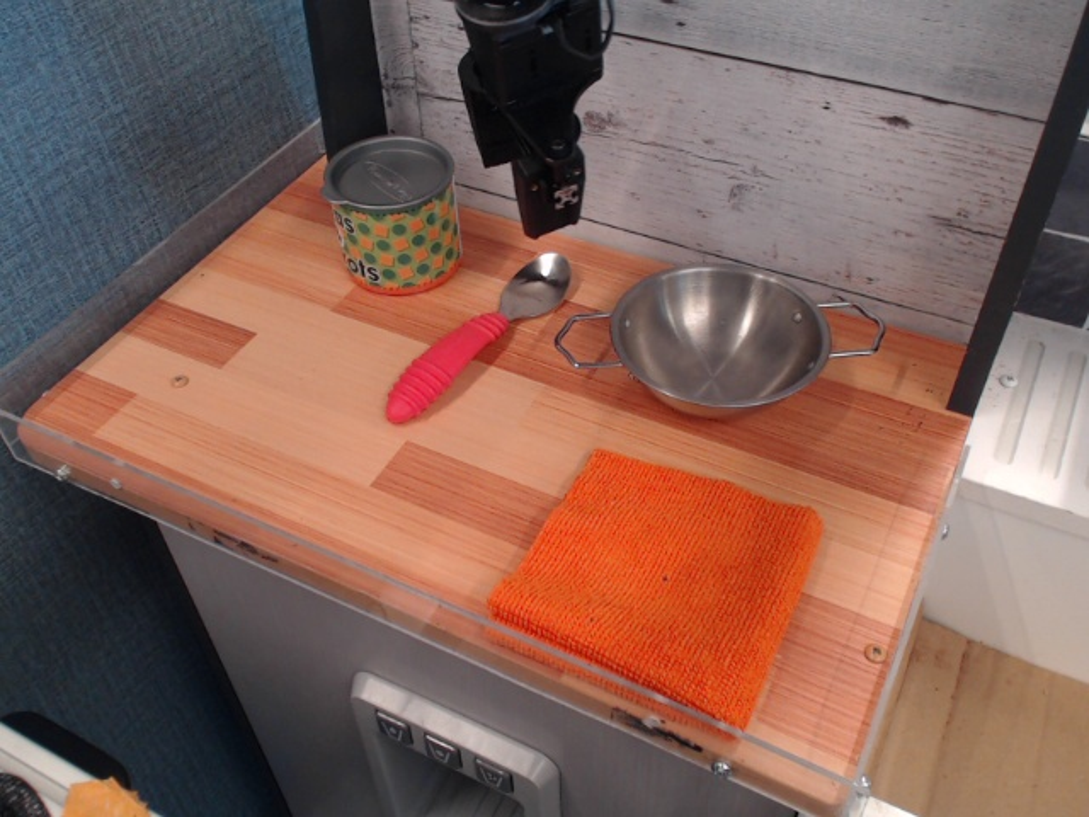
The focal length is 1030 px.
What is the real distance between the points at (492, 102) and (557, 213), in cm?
5.9
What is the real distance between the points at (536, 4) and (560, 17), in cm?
1.3
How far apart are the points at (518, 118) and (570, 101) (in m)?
0.024
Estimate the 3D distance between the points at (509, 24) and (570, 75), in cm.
4.6
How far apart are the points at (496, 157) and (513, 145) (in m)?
0.010
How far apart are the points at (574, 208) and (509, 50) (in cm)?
8.4
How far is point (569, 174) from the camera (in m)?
0.436
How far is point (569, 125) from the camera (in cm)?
42.6
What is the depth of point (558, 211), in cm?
47.1
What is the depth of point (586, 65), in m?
0.432
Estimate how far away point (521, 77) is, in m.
0.423
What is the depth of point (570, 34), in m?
0.416
